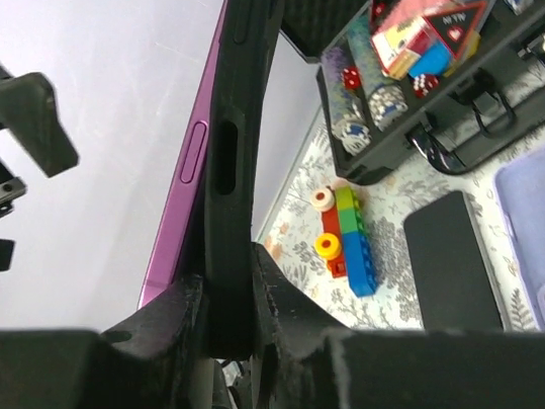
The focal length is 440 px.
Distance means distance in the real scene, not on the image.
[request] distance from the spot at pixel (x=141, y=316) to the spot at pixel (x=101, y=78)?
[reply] approx. 0.625 metres
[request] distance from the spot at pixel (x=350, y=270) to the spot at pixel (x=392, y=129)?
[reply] approx. 0.153 metres
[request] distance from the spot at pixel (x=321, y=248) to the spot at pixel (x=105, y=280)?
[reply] approx. 0.428 metres
